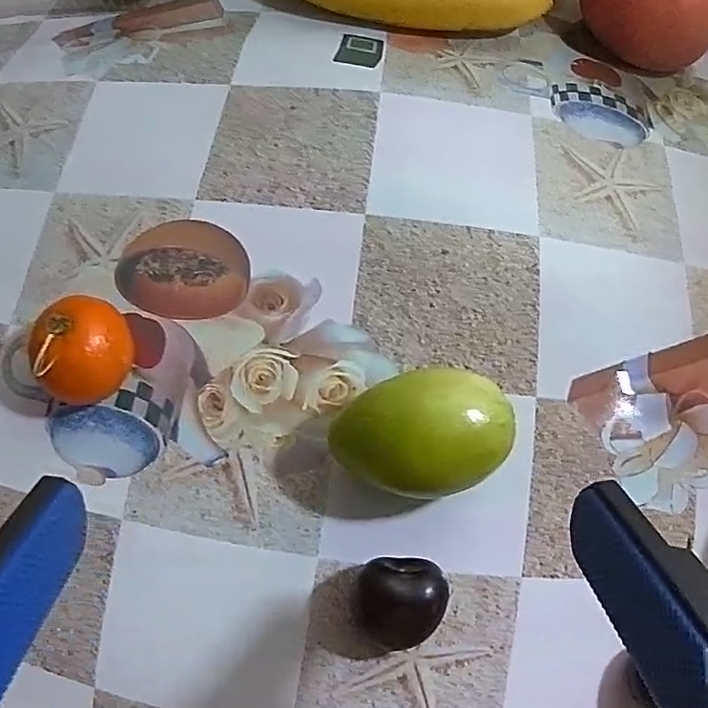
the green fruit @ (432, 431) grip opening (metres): 0.037
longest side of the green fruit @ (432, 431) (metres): 0.054
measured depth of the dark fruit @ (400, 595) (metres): 0.150
